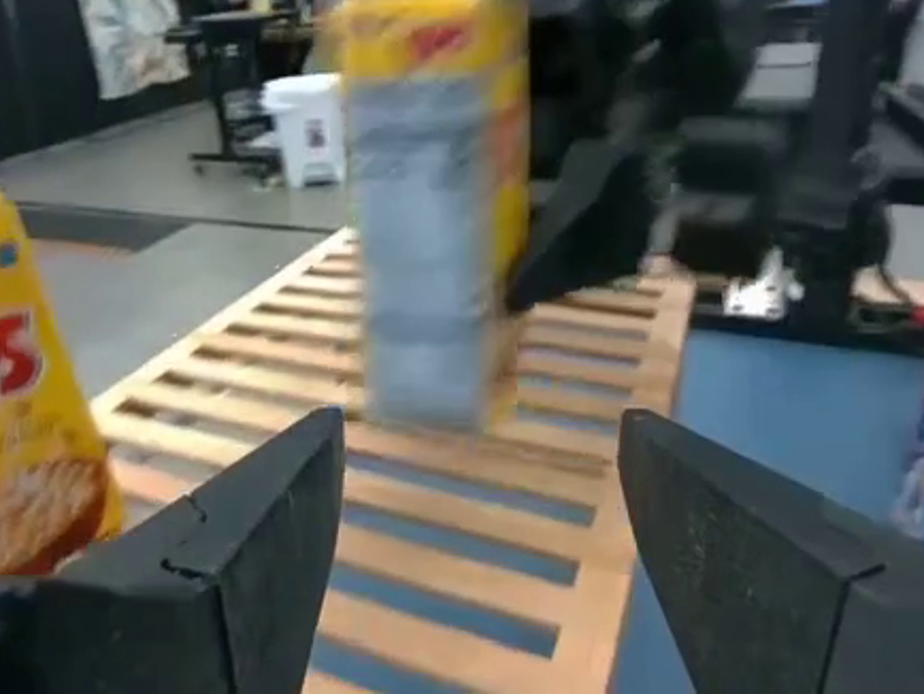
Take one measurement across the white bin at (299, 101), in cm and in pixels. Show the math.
Actual span: about 57.7 cm
Edge pixels: (298, 77), (310, 181)
Apparent span = sqrt((310 - 298)^2 + (181 - 77)^2) = 105 px
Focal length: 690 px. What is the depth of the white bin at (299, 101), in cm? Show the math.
Depth = focal length * actual span / apparent span = 690 * 57.7 / 105 = 379.2 cm
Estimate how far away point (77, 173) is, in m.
4.70
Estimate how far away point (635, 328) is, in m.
0.36
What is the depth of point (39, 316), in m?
0.21
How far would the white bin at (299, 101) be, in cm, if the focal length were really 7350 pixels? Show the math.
Depth = focal length * actual span / apparent span = 7350 * 57.7 / 105 = 4039.0 cm
